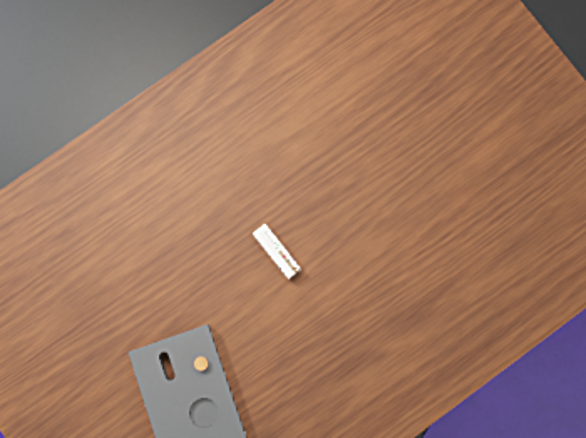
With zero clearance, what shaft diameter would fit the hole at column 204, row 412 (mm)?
26 mm

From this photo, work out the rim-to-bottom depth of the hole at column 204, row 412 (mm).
5 mm

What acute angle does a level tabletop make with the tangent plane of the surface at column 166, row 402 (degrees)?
0 deg

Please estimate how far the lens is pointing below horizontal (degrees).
81 deg

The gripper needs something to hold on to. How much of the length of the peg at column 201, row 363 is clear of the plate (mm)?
6 mm

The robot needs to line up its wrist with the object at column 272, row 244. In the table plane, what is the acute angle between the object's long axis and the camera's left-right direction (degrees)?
52 deg

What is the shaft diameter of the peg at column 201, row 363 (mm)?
12 mm

